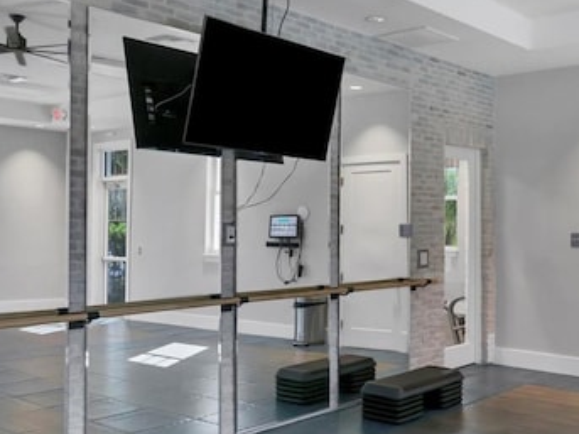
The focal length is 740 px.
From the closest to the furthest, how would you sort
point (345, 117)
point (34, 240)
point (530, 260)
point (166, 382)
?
point (34, 240) → point (166, 382) → point (345, 117) → point (530, 260)

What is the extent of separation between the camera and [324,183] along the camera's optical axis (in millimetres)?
6142

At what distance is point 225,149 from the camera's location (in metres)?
4.77

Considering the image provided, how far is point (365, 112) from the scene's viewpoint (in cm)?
644

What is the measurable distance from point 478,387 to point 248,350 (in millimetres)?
2591

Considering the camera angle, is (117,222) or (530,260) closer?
(117,222)

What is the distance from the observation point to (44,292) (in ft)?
13.9

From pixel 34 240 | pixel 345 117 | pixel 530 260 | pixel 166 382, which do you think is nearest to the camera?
pixel 34 240

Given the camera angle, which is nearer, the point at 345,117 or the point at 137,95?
the point at 137,95

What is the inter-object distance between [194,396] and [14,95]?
7.87ft

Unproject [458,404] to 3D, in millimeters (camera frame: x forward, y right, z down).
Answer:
(6195, 1420, 1574)

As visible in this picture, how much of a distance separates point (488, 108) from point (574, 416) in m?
3.55

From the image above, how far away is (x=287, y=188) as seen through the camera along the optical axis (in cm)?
580

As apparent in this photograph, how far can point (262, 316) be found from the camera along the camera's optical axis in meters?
5.56

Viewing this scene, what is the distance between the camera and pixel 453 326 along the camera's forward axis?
7701 mm

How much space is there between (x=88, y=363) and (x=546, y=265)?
5.10m

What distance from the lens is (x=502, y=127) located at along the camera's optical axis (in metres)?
8.04

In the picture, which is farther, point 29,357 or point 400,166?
point 400,166

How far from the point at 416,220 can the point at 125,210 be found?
3106mm

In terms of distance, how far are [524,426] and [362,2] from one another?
3404 mm

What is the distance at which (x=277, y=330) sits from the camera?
19.2ft

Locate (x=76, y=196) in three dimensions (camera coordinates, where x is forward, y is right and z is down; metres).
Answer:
(4.42, -1.24, -0.12)

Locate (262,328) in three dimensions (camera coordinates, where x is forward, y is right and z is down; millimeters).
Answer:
(5605, -200, 837)
